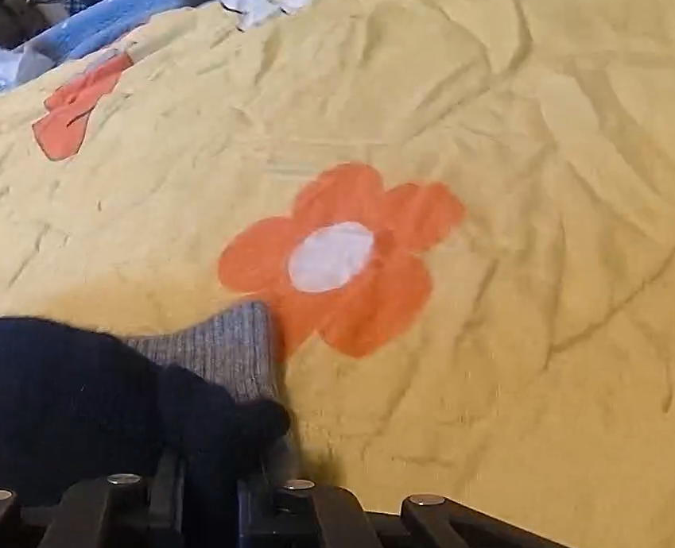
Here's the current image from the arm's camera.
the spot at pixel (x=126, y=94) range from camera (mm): 402
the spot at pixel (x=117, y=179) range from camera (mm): 325
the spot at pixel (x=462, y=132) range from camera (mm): 238
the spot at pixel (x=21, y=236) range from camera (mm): 327
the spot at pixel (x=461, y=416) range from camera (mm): 152
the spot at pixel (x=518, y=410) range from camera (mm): 147
